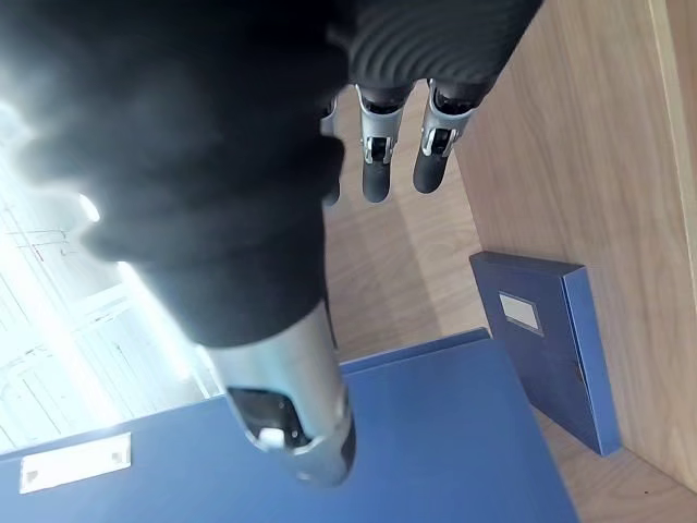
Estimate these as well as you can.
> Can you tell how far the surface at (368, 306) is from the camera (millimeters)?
around 650 millimeters
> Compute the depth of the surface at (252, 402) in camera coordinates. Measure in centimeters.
around 7.1 centimeters
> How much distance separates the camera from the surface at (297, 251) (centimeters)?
around 6.3 centimeters
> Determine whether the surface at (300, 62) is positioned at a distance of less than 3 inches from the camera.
yep
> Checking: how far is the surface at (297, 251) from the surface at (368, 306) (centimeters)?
around 59.5 centimeters
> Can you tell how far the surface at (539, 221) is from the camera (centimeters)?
around 43.9 centimeters
